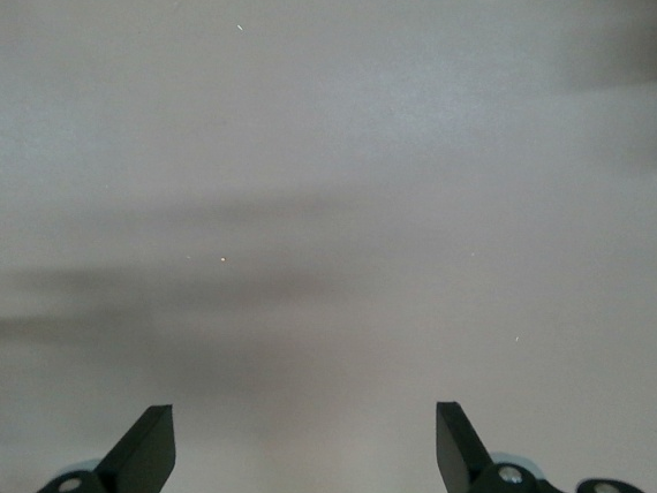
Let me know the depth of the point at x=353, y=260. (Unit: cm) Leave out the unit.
55.8
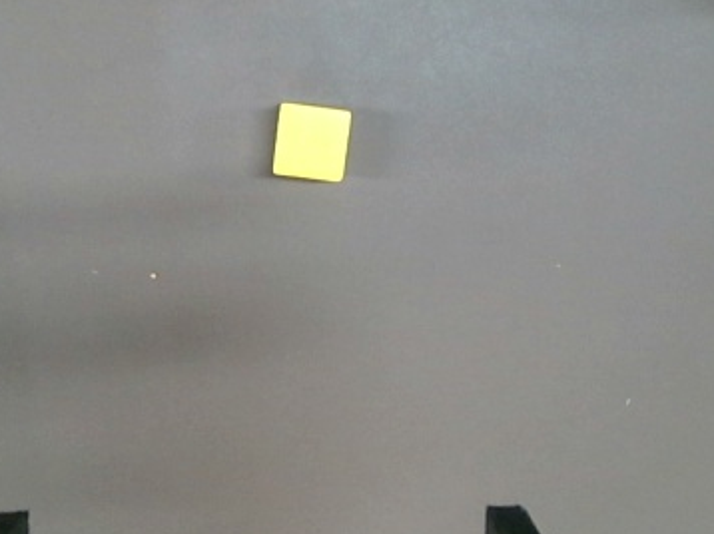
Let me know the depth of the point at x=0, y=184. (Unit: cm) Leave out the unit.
56.3
